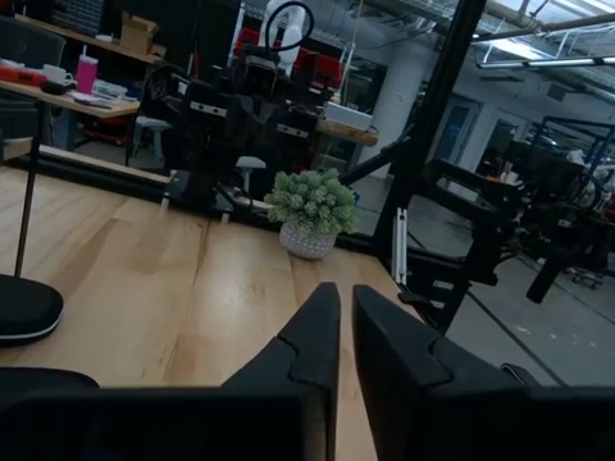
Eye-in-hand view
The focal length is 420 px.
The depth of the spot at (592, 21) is 410cm.
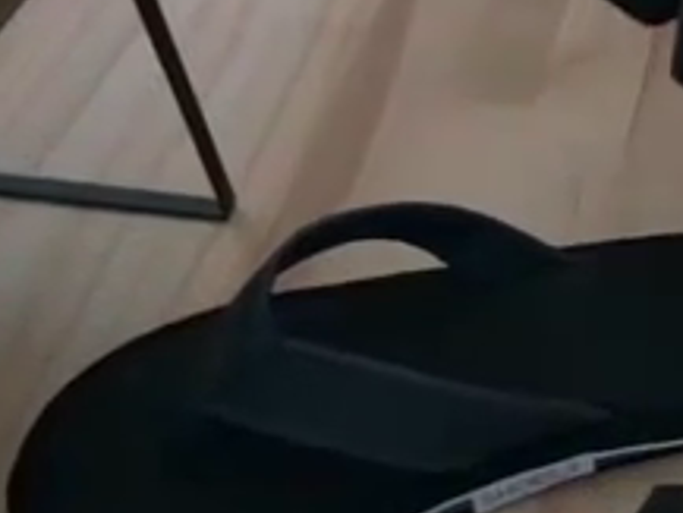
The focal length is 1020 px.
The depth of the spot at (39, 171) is 51cm.
